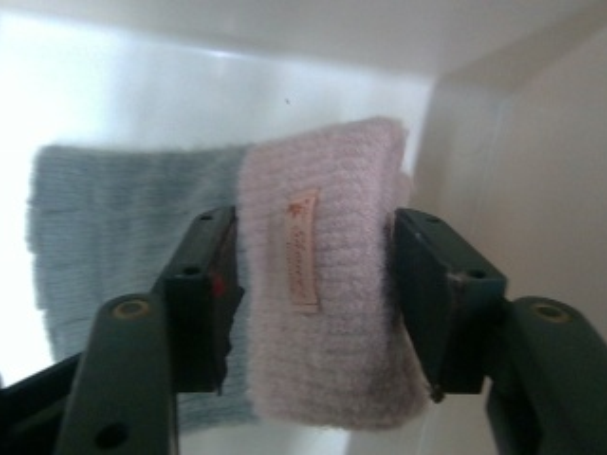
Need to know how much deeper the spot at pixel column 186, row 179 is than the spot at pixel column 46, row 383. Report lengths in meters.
With the spot at pixel column 46, row 383 set to zero depth, the spot at pixel column 186, row 179 sits at 0.087 m.

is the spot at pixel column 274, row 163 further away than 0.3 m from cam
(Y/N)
N

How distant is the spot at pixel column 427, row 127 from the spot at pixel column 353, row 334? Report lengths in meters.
The Euclidean distance from the spot at pixel column 353, row 334 to the spot at pixel column 427, row 127 measures 0.103 m.

